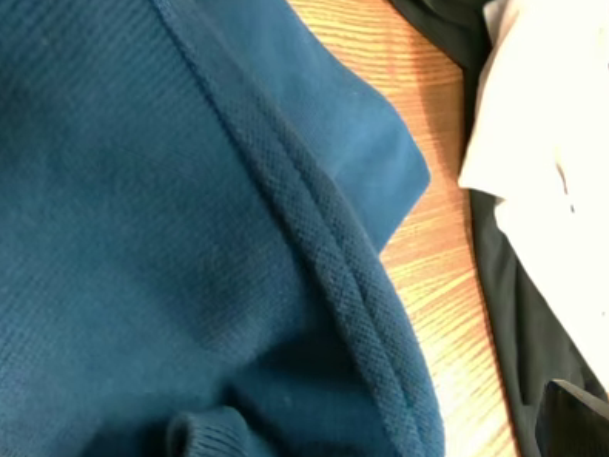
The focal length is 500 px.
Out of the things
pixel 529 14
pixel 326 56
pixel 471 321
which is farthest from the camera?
pixel 471 321

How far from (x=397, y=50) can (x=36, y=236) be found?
236 millimetres

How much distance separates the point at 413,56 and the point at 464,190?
91 millimetres

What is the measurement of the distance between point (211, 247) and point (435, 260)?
22.3 cm

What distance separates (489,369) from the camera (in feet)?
1.126

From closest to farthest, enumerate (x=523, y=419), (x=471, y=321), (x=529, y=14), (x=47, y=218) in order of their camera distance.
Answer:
(x=47, y=218) < (x=529, y=14) < (x=471, y=321) < (x=523, y=419)

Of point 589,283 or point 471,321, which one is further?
point 589,283

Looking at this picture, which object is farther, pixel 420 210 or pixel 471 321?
pixel 471 321

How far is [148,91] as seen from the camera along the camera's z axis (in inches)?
3.64

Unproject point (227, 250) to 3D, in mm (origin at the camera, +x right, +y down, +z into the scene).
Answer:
(-16, 5, 102)

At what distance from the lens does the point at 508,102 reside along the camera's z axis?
286mm

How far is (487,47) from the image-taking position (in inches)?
12.56

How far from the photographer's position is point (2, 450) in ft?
0.257

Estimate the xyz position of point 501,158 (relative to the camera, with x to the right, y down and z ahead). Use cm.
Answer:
(11.7, -4.2, 29.7)

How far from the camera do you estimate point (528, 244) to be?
1.154ft

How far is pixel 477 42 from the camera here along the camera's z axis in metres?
0.313

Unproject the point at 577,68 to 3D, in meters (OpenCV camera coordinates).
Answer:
(0.166, -0.097, 0.303)

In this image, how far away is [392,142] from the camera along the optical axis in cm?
22.1

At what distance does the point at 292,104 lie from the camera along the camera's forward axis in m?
0.176

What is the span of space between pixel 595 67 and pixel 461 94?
9.5cm

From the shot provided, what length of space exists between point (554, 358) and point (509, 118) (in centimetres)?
19.2

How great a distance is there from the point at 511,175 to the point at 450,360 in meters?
0.120

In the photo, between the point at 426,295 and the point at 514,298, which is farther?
the point at 514,298
